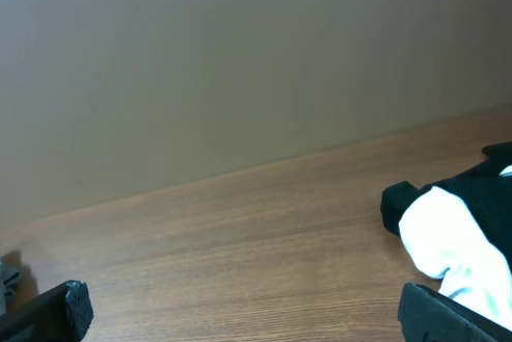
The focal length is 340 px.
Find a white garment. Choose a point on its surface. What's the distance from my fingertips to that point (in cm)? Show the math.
Where the fingertips would meet: at (244, 298), depth ≈ 9.5 cm
White garment: at (454, 255), depth ≈ 28.3 cm
Forward = object depth - fingertip depth = 28.3 - 9.5 = 18.8 cm
Right of the fingertips ≈ 17.7 cm
Down from the fingertips ≈ 3.4 cm
Total distance = sqrt(forward^2 + right^2 + down^2) = sqrt(18.8^2 + 17.7^2 + 3.4^2) = 26.0 cm
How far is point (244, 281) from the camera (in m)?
0.38
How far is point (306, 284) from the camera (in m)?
0.34
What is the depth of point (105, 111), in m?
0.62
